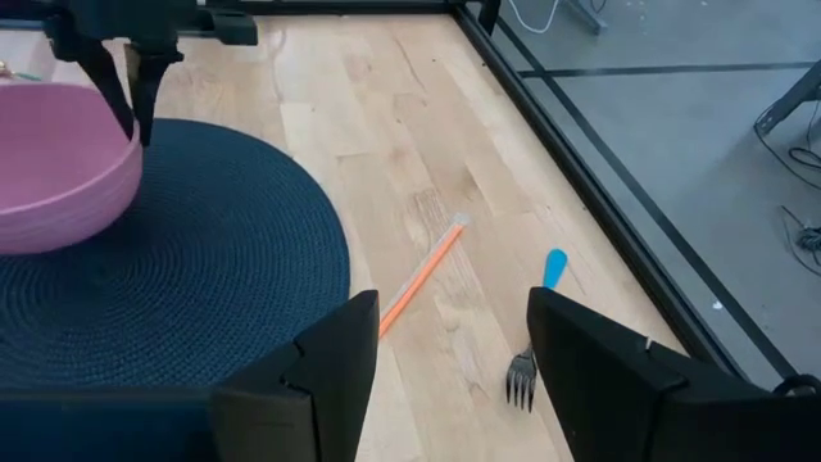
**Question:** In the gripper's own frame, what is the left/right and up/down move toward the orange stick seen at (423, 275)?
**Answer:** The alignment correction needed for the orange stick seen at (423, 275) in gripper coordinates is 0.001 metres to the left and 0.110 metres down.

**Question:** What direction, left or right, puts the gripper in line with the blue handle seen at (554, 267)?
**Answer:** To bring the tool in line with the blue handle seen at (554, 267), nudge it right.

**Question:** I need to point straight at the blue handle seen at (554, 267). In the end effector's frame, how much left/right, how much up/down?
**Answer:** The alignment correction needed for the blue handle seen at (554, 267) in gripper coordinates is 0.126 metres to the right and 0.114 metres down.

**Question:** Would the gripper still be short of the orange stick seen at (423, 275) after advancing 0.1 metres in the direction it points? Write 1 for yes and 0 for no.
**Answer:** 1

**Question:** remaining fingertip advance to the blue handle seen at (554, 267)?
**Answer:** The approach depth from the fingertips to the blue handle seen at (554, 267) is about 0.265 metres.

